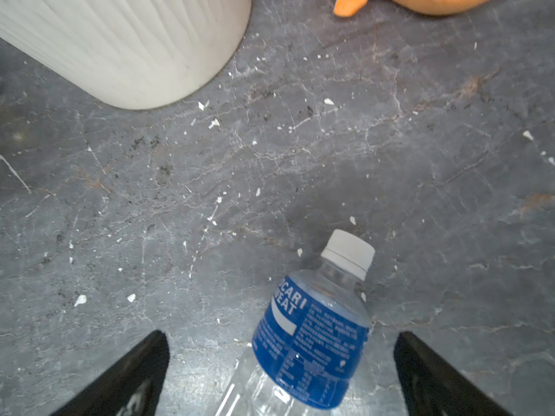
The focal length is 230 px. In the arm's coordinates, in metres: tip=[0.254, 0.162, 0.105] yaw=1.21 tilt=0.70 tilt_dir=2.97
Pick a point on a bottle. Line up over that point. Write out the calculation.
Bottle: at (296, 367)
Spot straight below the gripper: (290, 320)
Gap right in the picture: about 0.003 m
Gap up in the picture: about -0.021 m
Picture right, in the arm's axes = (cos(yaw), sin(yaw)) = (cos(1.21), sin(1.21)) = (0.353, 0.936)
Picture up, in the arm's axes = (-sin(yaw), cos(yaw)) = (-0.936, 0.353)
Move = gap right * picture right + gap up * picture up = 0.003 * (0.353, 0.936) + (-0.021) * (-0.936, 0.353) = (0.021, -0.005) m
New position = tip + move = (0.254, 0.162) + (0.021, -0.005) = (0.275, 0.157) m
Length of the move = sqrt(0.021^2 + (-0.005)^2) = 0.022 m
Already lined up (within 0.02 m)? 0.022 >= 0.02, so no
